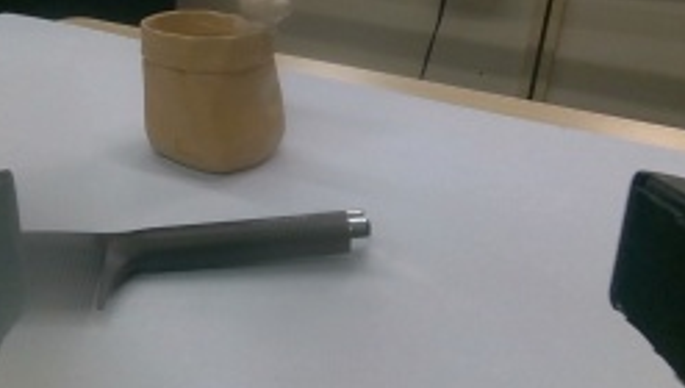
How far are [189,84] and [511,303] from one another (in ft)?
0.617

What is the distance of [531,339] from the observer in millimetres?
239

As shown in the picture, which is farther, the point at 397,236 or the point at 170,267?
the point at 397,236

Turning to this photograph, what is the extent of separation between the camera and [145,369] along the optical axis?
0.684 feet

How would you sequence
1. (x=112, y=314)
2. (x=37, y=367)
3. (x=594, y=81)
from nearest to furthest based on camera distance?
1. (x=37, y=367)
2. (x=112, y=314)
3. (x=594, y=81)

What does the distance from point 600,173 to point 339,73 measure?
0.277m

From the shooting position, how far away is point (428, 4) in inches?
59.27

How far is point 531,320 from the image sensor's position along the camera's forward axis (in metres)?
0.250

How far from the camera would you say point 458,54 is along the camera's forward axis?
1.540m

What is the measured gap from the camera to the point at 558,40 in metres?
1.436

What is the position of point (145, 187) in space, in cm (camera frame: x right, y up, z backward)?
(-10.7, 0.4, -31.8)

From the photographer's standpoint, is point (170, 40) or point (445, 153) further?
point (445, 153)

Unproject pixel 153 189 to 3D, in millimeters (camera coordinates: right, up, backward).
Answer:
(-102, 2, -316)

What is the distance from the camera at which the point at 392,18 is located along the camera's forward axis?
155.9 centimetres

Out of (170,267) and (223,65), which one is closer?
(170,267)

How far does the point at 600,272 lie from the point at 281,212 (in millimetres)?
146

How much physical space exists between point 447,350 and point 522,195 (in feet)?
0.435

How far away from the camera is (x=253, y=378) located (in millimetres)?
210

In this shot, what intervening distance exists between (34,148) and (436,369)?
271 mm

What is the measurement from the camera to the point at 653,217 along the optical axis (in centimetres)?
8.6

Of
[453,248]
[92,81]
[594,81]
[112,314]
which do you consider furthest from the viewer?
[594,81]

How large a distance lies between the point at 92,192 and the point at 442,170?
196 millimetres

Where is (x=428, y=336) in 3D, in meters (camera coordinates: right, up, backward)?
(0.031, -0.053, -0.236)
